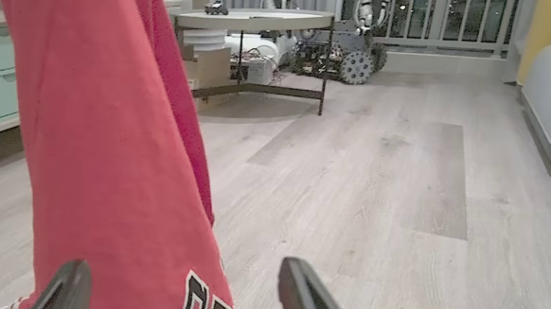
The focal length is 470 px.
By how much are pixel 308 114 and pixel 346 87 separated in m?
0.776

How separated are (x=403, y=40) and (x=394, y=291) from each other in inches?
128.29

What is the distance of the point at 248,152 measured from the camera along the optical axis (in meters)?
1.896

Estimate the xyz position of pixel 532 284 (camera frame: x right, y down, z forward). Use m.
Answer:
(0.565, 0.297, 1.159)

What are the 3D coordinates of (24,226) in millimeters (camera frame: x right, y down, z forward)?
(-697, 199, 1211)

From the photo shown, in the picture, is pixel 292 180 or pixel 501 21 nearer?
pixel 292 180

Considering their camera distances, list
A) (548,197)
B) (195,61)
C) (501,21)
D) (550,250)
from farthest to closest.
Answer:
(501,21) > (195,61) > (548,197) > (550,250)

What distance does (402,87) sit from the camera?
3.221 m

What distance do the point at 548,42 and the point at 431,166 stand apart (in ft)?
4.593

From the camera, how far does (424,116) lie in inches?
100.05

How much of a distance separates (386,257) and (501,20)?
3.062m

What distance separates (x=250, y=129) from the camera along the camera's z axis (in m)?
2.208

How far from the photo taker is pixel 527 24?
3.475 meters

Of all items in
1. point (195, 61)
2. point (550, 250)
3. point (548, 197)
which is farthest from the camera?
point (195, 61)

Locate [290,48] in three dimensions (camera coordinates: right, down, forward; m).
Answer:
(0.092, -0.765, 3.636)

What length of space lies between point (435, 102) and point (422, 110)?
180 millimetres

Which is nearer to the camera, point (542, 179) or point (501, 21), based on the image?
point (542, 179)

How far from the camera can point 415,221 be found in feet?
4.672

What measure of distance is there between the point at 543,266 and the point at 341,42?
231.6 cm

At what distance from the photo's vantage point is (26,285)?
3.139 feet

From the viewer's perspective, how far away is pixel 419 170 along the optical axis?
1.812m

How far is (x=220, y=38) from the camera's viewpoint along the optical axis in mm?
2499
